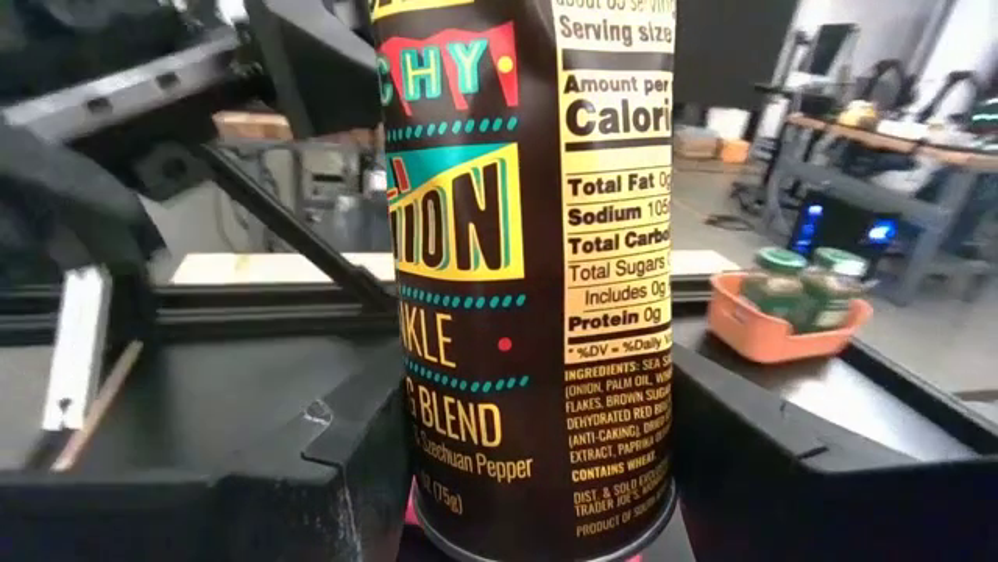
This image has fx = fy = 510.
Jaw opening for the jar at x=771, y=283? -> Around 0.051 metres.
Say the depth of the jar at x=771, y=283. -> Around 0.513 metres.
